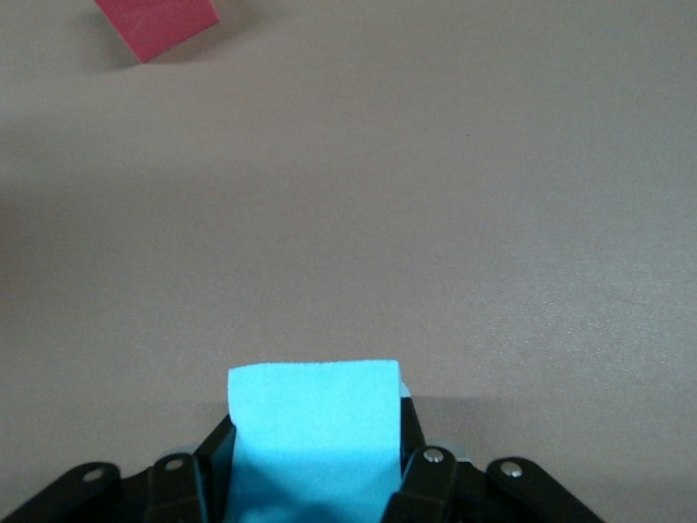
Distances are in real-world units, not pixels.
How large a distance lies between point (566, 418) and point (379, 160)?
0.15m

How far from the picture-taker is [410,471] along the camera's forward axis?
0.354 feet

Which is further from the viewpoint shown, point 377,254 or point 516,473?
point 377,254

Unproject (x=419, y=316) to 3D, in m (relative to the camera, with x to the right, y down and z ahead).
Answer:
(0.032, 0.025, 0.199)

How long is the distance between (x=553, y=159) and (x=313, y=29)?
0.551 feet

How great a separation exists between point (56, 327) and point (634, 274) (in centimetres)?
29.0

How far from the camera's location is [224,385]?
19.9 cm

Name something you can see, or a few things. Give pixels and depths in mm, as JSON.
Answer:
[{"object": "light blue block", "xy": [313, 430], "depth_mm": 124}, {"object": "red block", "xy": [158, 23], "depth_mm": 257}]

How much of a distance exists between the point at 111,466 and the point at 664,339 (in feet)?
0.70

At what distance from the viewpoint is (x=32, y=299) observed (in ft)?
0.75

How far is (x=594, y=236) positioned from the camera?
0.20m

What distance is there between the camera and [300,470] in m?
0.12

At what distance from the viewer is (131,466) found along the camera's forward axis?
19.0 centimetres

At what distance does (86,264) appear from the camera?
0.23 m

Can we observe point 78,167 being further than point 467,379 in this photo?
Yes

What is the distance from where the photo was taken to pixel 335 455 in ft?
0.40

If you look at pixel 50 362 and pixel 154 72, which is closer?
pixel 50 362

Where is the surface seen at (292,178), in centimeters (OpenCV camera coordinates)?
(-3.2, -4.7, 23.3)
